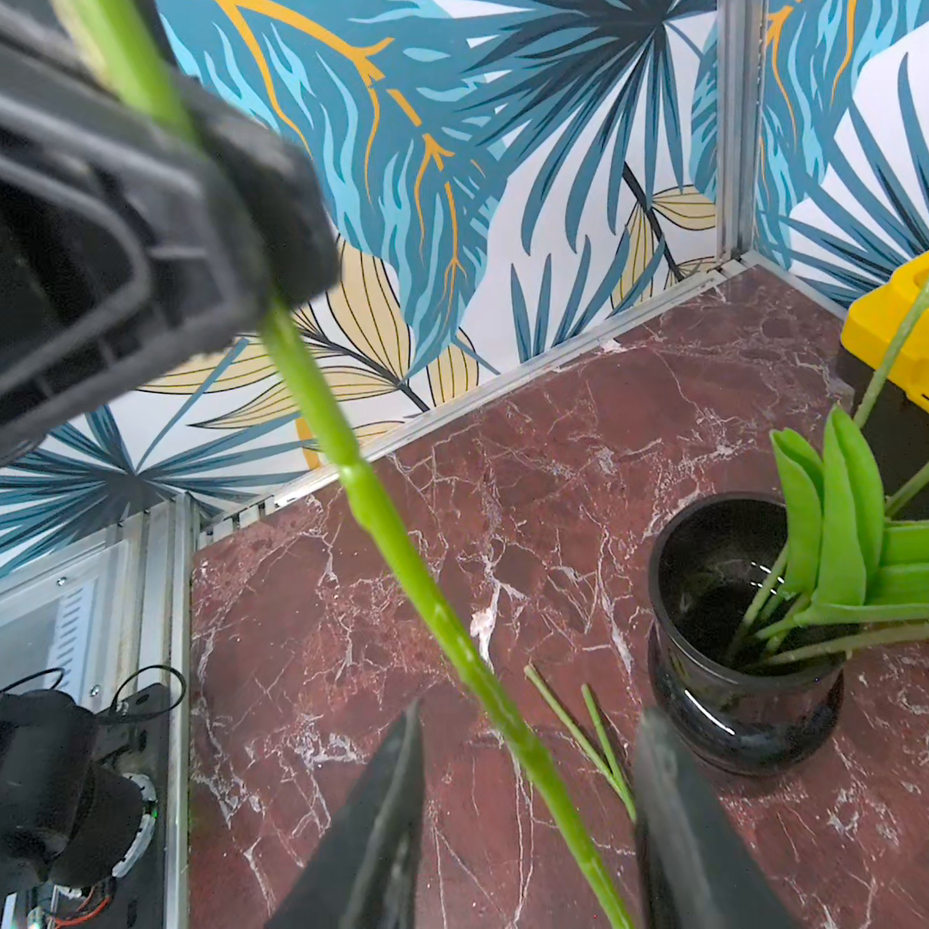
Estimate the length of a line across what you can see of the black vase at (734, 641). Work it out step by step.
Actual size ≈ 13.7 cm
Opposite edges: (684, 508), (783, 769)
Size in pixels = sqrt((783 - 684)^2 + (769 - 508)^2) = 279 px
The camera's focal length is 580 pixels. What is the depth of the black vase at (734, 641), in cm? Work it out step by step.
Distance = focal length * actual size / size in pixels = 580 * 13.7 / 279 = 28.5 cm
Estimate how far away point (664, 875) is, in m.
0.076
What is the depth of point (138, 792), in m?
0.424
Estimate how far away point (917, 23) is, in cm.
46.1
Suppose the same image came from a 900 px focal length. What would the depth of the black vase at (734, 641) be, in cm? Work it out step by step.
Distance = focal length * actual size / size in pixels = 900 * 13.7 / 279 = 44.2 cm
